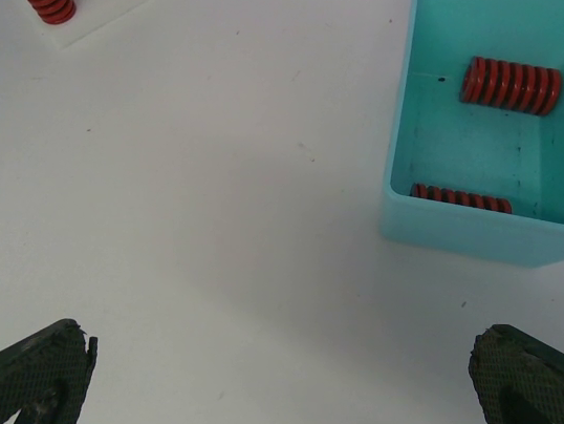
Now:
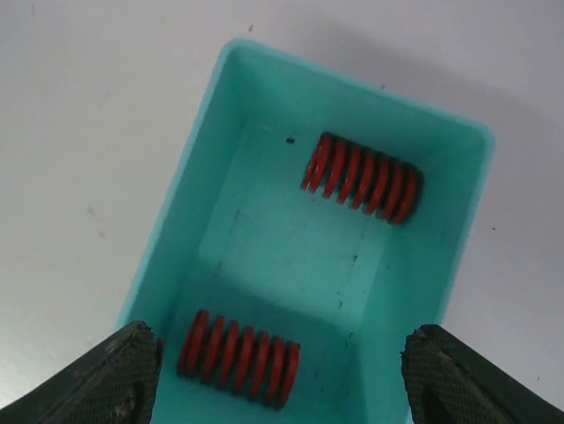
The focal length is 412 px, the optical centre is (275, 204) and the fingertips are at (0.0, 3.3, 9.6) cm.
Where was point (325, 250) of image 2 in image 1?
[493, 145]
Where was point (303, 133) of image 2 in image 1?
[450, 71]
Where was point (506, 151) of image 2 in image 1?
out of view
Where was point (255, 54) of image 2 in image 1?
out of view
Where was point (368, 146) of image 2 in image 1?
[507, 60]
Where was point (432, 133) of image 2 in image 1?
out of view
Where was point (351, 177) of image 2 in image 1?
[507, 80]
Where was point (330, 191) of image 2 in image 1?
[490, 96]
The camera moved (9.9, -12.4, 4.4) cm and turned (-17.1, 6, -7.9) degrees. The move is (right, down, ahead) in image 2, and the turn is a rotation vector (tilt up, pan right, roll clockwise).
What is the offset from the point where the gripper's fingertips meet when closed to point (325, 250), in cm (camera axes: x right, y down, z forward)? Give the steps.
Same point in image 1: (493, 145)
Lens distortion: small
Corrected for the turn = (493, 145) rotated by (17.1, -6, 7.9) degrees = (470, 47)
Parallax in y = 47 - 250 = -203 px
Pixels from centre = 47 - 204 = -157 px
Depth = (focal length * move down - pixels from centre * move ahead) / parallax = (412 * (-12.4) - (-157) * 4.4) / (-203) = (-5108.8 - (-690.8)) / (-203) = -4418 / (-203) = 21.8 cm
Right of the camera = (x - centre x) * depth / focal length = (325 - 275) * 21.8 / 412 = 2.6 cm
Down from the camera = (y - centre y) * depth / focal length = (250 - 204) * 21.8 / 412 = 2.4 cm
Offset = (right, down, depth) - fingertips = (2.6, 2.4, 21.8) - (0.0, 3.3, 9.6) = (2.6, -0.9, 12.2) cm
Between the fingers? no
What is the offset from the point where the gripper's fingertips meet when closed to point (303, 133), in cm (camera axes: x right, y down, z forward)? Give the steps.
Same point in image 1: (450, 71)
Lens distortion: small
Corrected for the turn = (450, 71) rotated by (17.1, -6, 7.9) degrees = (449, -47)
Parallax in y = -47 - 133 = -180 px
Pixels from centre = -47 - 204 = -251 px
Depth = (focal length * move down - pixels from centre * move ahead) / parallax = (412 * (-12.4) - (-251) * 4.4) / (-180) = (-5108.8 - (-1104.4)) / (-180) = -4004.4 / (-180) = 22.2 cm
Right of the camera = (x - centre x) * depth / focal length = (303 - 275) * 22.2 / 412 = 1.5 cm
Down from the camera = (y - centre y) * depth / focal length = (133 - 204) * 22.2 / 412 = -3.8 cm
Offset = (right, down, depth) - fingertips = (1.5, -3.8, 22.2) - (0.0, 3.3, 9.6) = (1.5, -7.1, 12.6) cm
Between the fingers? no
